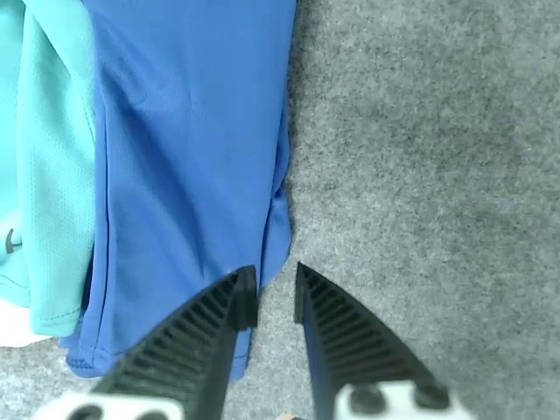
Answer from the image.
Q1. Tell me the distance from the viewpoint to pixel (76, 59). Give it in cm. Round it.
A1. 15 centimeters

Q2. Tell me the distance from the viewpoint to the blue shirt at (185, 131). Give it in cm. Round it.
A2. 17 centimeters

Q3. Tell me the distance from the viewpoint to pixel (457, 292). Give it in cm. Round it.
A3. 24 centimeters

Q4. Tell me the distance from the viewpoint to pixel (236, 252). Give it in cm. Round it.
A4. 21 centimeters

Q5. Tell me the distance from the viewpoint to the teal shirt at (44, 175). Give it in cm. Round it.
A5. 16 centimeters

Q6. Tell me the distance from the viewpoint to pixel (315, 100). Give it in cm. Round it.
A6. 22 centimeters

